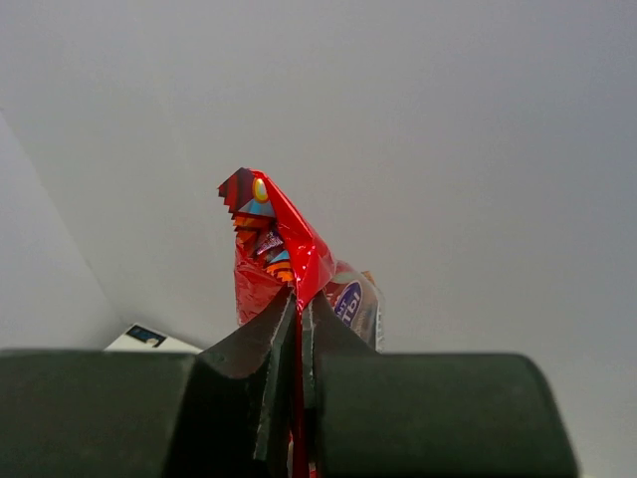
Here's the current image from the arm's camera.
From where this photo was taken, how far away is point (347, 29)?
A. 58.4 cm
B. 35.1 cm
B
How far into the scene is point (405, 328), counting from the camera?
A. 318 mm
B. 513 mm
B
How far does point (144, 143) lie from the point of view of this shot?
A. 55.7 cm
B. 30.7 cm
A
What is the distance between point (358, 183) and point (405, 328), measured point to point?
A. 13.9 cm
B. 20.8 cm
B
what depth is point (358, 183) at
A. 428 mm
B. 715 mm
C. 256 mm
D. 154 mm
A
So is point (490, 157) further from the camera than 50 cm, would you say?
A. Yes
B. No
B
